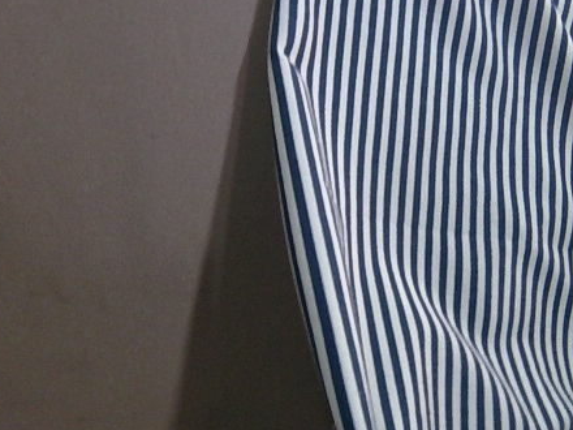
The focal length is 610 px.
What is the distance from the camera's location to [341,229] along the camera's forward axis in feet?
0.71

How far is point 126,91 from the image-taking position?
0.663 feet

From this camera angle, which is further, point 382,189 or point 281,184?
point 382,189

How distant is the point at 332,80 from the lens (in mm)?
227

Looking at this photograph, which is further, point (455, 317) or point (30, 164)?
point (455, 317)

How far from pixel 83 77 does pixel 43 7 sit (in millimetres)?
25

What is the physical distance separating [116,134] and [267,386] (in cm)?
9.7

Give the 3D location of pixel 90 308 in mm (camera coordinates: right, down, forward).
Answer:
(-60, 29, 192)

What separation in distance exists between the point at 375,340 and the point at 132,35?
0.429 ft

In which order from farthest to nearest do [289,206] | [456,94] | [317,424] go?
1. [456,94]
2. [317,424]
3. [289,206]

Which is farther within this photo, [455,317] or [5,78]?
[455,317]

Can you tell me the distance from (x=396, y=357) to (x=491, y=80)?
125mm

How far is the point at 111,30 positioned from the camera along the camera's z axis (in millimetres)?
203

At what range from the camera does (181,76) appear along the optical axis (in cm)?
20.8

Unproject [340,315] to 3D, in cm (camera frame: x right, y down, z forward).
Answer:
(1.5, 2.9, 17.3)

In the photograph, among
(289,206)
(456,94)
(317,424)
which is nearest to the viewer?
(289,206)

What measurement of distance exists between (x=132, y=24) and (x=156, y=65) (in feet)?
0.05

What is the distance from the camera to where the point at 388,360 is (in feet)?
0.68

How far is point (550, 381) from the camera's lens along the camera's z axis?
238 millimetres

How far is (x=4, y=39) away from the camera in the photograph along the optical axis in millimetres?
192

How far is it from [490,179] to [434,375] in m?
0.08

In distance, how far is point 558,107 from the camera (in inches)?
10.17

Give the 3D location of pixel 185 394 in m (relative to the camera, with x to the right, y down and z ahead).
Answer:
(-0.032, 0.057, 0.199)
